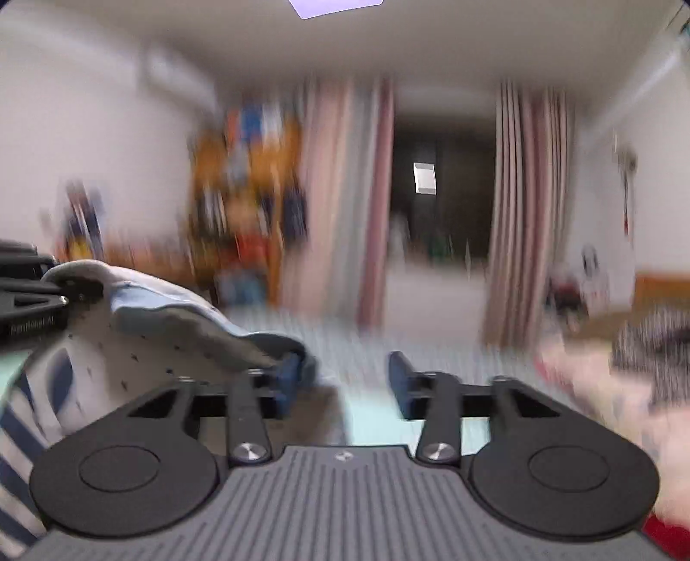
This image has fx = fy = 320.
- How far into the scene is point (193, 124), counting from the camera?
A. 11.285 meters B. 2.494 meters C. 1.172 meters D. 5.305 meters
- B. 2.494 meters
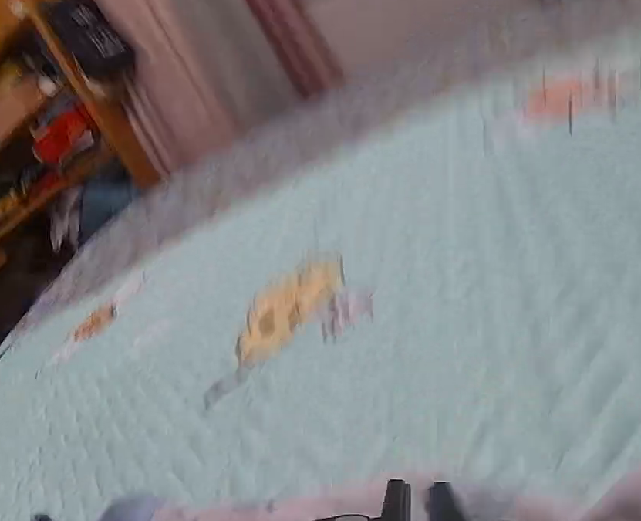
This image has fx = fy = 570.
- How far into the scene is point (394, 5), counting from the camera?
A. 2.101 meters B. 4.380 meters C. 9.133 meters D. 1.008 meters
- A. 2.101 meters
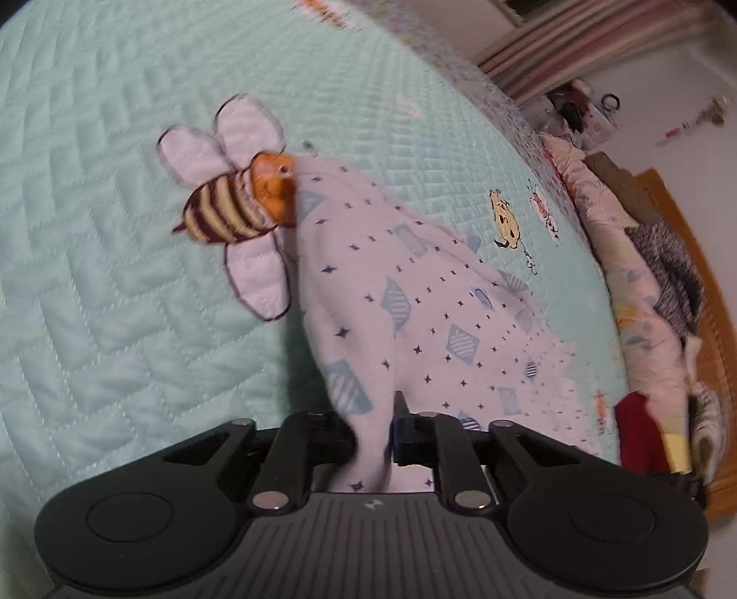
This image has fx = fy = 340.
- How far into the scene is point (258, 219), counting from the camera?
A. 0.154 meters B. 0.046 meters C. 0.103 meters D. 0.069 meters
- A. 0.154 meters
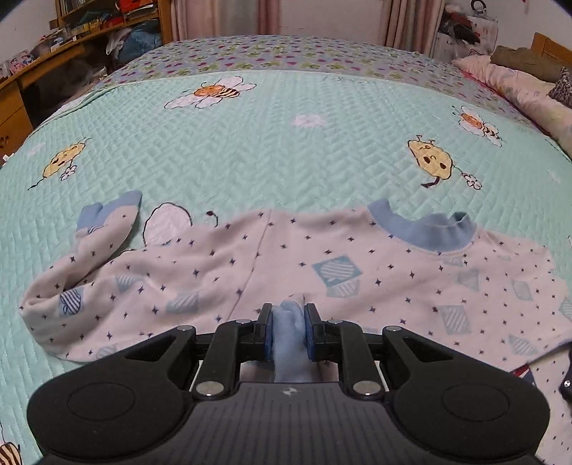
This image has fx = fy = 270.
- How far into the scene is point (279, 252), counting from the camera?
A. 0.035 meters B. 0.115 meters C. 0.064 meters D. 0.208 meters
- D. 0.208 meters
